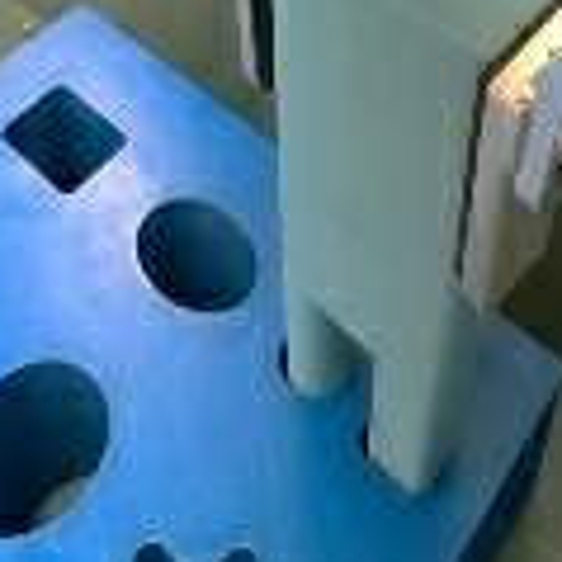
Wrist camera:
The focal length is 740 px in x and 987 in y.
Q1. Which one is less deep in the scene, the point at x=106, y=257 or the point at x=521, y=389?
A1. Pretty sure it's the point at x=521, y=389.

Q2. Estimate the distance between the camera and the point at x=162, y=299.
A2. About 9.2 inches.

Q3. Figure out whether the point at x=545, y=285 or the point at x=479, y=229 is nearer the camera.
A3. The closer one is the point at x=479, y=229.

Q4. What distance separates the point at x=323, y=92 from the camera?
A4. It's about 5.3 inches away.

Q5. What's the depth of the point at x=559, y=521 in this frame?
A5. 9.4 inches or so.

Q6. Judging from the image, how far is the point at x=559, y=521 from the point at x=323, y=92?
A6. Looks like 6.3 inches.

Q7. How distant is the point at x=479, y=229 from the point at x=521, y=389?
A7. That's roughly 3.9 inches.

